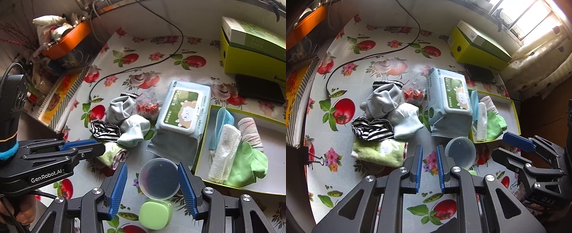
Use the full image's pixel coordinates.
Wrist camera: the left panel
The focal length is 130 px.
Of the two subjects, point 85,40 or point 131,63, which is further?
point 85,40

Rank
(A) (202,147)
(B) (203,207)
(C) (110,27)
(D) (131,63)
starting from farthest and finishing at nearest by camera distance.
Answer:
(C) (110,27)
(D) (131,63)
(A) (202,147)
(B) (203,207)

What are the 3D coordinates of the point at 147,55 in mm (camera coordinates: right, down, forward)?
(15, -228, 460)

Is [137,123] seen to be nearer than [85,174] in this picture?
Yes

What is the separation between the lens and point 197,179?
85 millimetres

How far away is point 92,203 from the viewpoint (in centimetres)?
6.1

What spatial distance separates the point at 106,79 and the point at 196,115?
36.8 centimetres

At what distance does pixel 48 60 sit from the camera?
53.8 centimetres

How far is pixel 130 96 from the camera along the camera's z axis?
31.7 cm

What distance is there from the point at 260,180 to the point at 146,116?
0.970 feet

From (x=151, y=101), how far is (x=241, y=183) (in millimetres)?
252

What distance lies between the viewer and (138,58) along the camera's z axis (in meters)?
0.468

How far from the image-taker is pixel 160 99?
33.6 cm

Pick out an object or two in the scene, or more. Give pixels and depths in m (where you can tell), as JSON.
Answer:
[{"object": "small green case", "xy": [155, 215], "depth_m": 0.161}, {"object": "clear plastic cup", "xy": [159, 179]}, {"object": "white cloth", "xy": [224, 150], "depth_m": 0.187}, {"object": "green cloth", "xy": [248, 165], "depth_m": 0.154}, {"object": "black wallet", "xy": [258, 89], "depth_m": 0.246}, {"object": "green carton", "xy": [258, 47]}]

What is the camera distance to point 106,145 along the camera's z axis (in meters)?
0.290

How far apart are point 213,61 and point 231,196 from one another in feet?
1.248

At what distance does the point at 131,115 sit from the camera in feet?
1.017

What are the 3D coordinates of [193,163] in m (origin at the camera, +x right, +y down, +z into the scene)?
(0.088, 0.082, 0.210)
